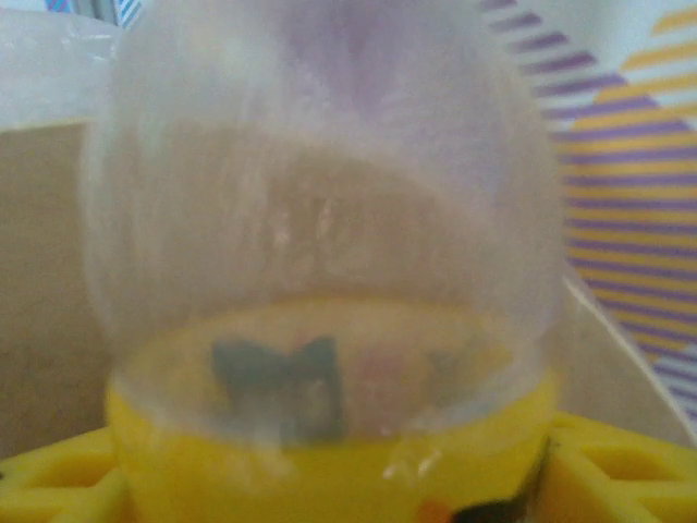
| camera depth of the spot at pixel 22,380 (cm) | 18.0 |
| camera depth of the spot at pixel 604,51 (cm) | 14.3 |
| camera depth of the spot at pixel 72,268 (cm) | 15.6 |
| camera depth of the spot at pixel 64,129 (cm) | 11.7 |
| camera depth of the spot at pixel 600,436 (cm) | 7.2 |
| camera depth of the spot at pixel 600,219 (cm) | 16.7 |
